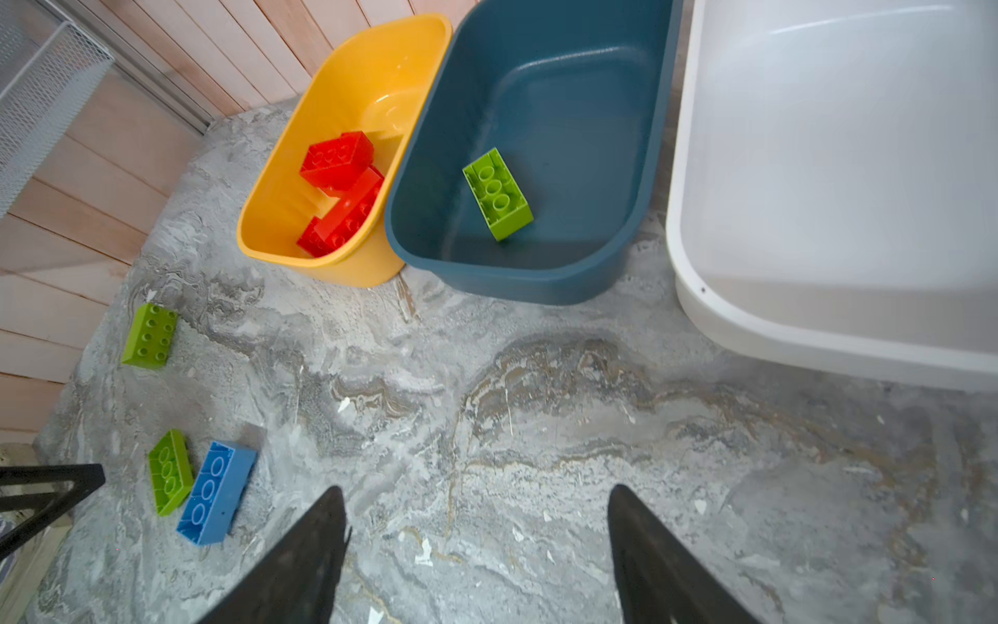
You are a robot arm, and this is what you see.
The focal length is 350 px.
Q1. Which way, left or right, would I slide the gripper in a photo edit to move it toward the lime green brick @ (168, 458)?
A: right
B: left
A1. B

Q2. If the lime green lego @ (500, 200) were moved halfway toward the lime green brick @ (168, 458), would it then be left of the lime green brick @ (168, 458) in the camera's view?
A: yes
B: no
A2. B

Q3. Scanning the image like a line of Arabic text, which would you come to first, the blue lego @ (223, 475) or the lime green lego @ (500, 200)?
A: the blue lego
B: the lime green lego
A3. B

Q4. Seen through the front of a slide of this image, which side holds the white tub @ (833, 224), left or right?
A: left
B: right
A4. B

